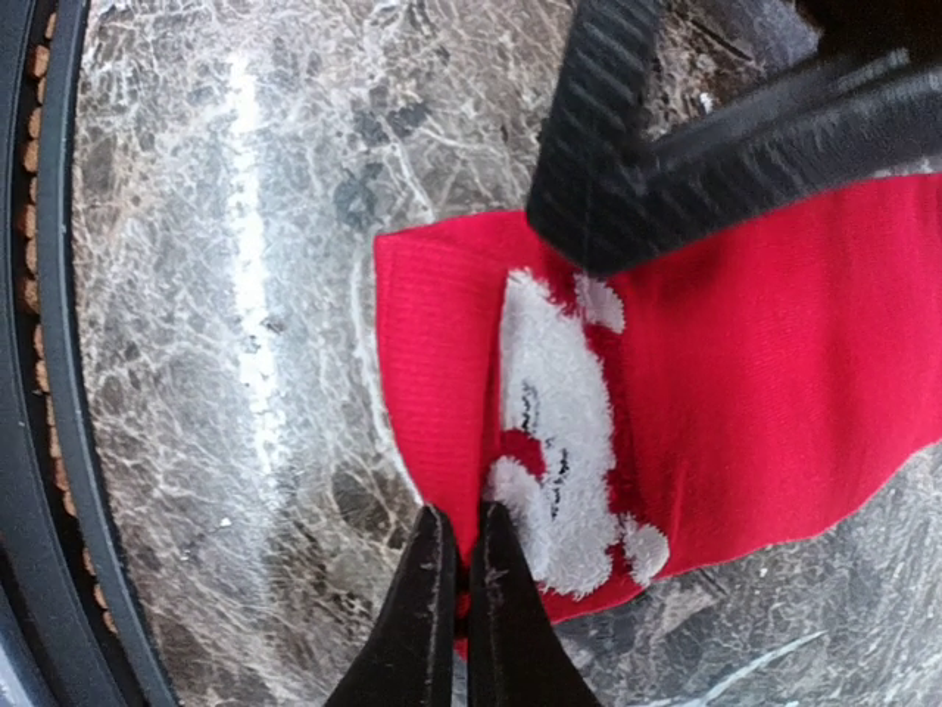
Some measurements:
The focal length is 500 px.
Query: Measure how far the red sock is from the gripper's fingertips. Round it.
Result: 2 inches.
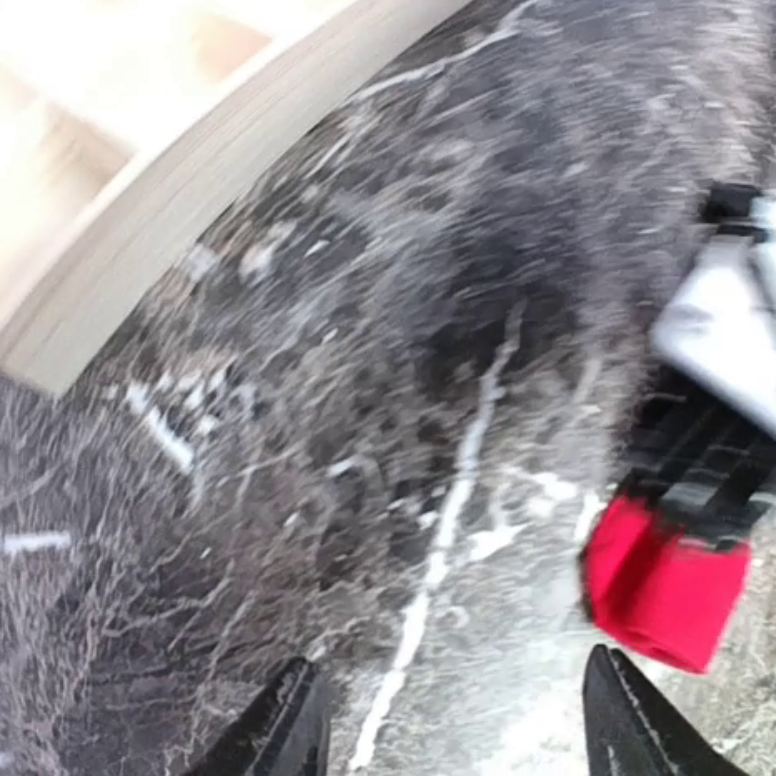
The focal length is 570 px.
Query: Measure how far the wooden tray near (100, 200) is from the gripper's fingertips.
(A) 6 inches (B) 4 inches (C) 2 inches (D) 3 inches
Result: (A)
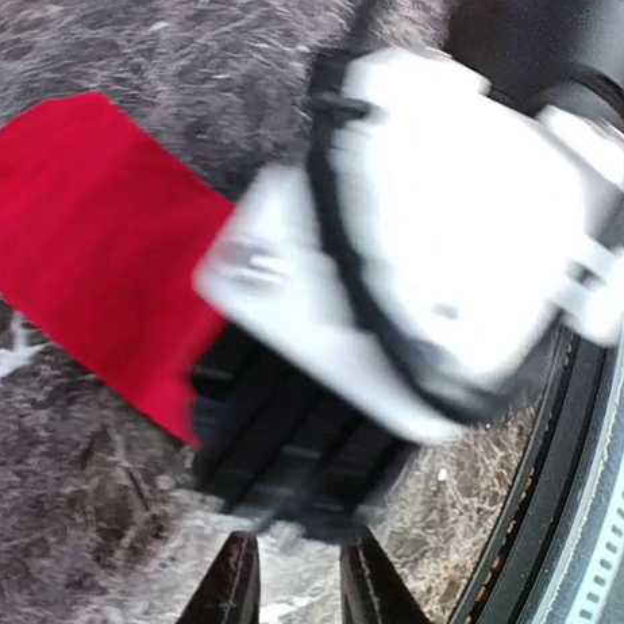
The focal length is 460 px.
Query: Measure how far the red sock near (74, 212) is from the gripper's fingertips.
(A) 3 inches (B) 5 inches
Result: (B)
